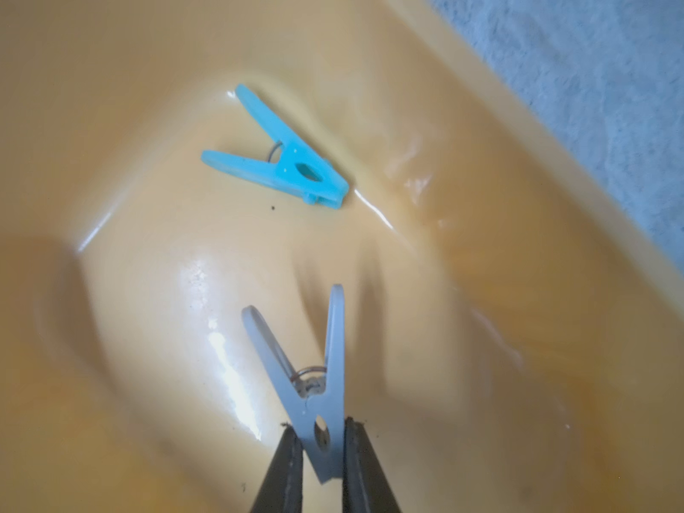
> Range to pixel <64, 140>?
Depth: 92 mm.
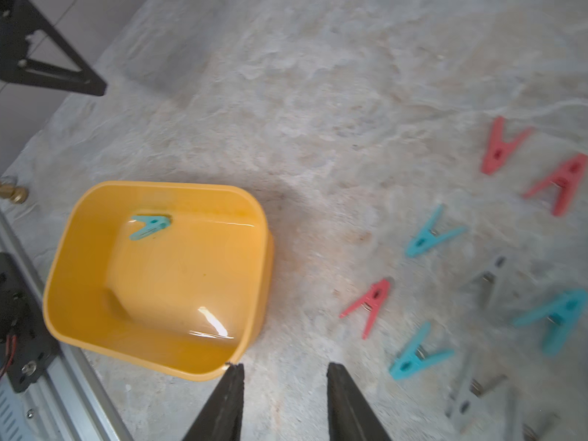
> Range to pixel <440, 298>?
Depth: 231 mm.
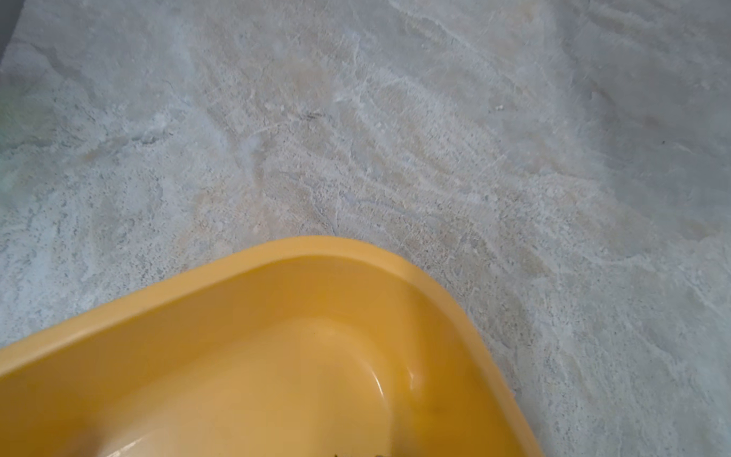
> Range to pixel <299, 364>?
Depth: 141 mm.
